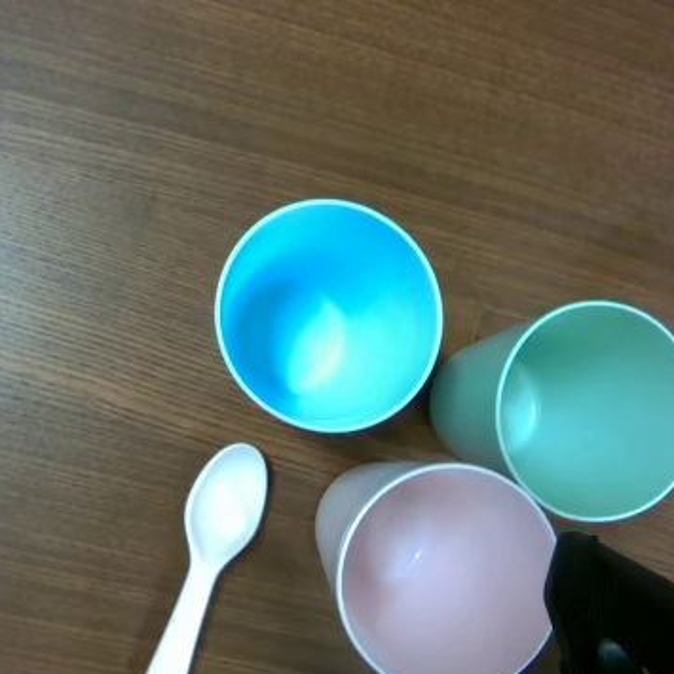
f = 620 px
If the camera were rotated 180 degrees about its viewing axis, would the green cup at <568, 397> appear to the left of the gripper? Yes.
If I poke the green cup at <568, 397> on its left side, will it slide toward the centre of the photo? No.
Held up as a printed transparency and seen from its reverse side, which side of the spoon at <226, 496> would the pink cup at <433, 530> be on, left or right? Left.
To put a marker next to the pink cup at <433, 530> on the side nearest the spoon at <226, 496>, should it go on the left or right of the pink cup at <433, 530> in the photo? Left.
